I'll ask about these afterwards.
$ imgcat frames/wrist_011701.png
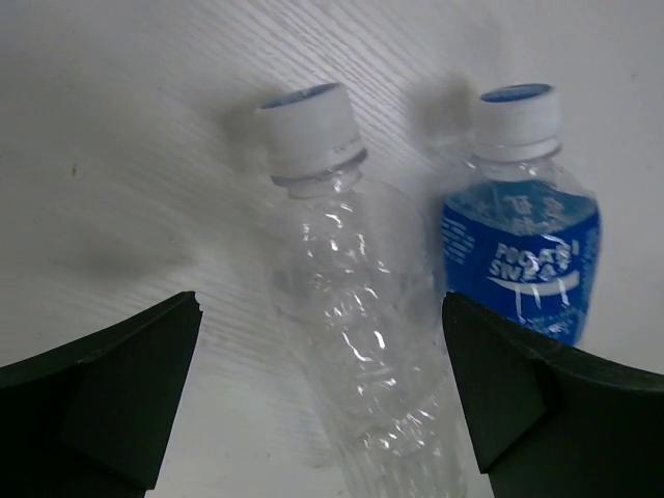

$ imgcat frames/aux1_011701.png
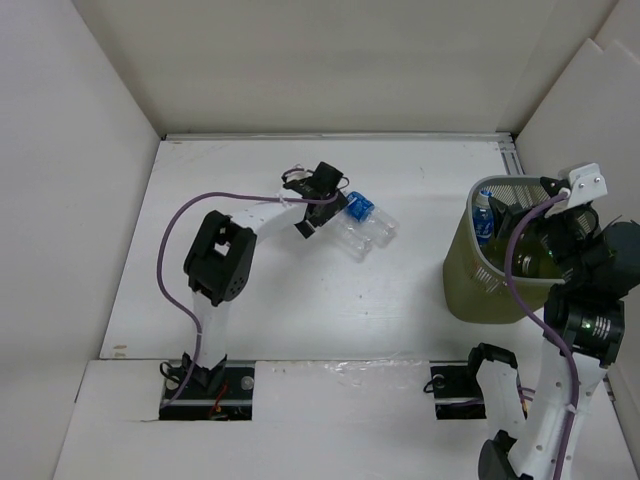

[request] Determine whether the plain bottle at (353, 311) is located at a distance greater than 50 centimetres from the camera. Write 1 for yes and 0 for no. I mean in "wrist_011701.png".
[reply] 0
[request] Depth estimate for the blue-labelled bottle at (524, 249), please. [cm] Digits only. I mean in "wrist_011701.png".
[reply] 15.1
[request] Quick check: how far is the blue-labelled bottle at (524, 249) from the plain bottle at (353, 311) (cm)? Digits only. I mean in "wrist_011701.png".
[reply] 8.4
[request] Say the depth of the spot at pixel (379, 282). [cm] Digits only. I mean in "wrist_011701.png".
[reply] 19.8
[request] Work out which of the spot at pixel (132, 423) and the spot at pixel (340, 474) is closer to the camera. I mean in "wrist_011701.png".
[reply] spot at pixel (132, 423)
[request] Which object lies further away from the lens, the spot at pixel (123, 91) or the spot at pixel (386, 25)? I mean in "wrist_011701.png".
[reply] spot at pixel (386, 25)
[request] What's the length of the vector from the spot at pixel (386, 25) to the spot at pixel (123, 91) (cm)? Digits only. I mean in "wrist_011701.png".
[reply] 9.6
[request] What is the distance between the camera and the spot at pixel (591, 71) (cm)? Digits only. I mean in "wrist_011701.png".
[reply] 19.5
